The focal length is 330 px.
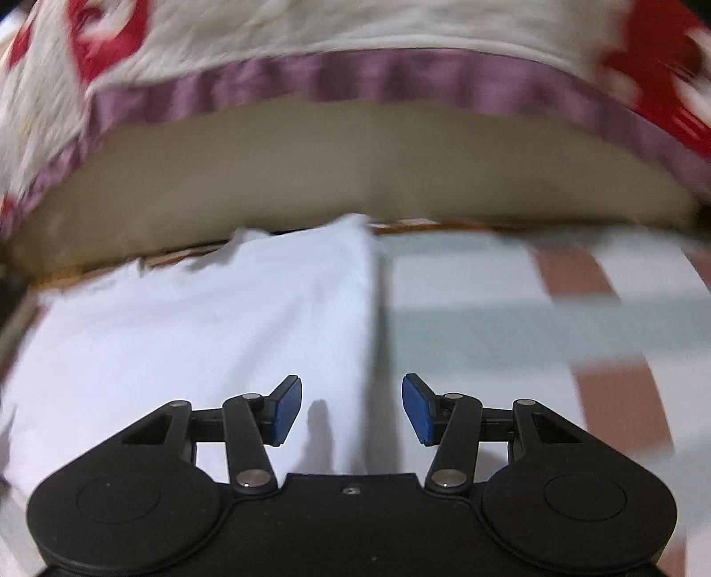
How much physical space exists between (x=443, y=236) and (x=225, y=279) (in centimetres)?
20.0

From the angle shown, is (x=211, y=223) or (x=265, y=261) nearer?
(x=265, y=261)

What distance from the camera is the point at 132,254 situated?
418mm

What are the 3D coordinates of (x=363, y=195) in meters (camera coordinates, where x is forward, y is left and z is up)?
(0.314, -0.007, 0.112)

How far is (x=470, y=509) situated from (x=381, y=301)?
0.205m

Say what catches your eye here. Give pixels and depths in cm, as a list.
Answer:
- cream quilt (310, 35): 19.5 cm

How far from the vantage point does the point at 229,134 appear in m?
0.274

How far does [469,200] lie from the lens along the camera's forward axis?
29.7 cm

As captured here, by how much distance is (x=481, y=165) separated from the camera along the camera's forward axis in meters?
0.268

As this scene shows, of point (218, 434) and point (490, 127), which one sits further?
point (490, 127)

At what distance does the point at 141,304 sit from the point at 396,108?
11.97 inches

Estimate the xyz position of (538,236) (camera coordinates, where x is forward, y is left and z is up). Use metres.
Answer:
(0.269, -0.168, 0.067)

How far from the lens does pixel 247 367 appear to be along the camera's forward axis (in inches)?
7.97

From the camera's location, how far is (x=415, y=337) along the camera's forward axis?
0.722 feet

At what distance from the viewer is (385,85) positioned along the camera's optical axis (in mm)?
215

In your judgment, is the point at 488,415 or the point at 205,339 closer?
the point at 488,415

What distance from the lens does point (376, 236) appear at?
0.310 meters

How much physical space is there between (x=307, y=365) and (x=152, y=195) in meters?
0.316
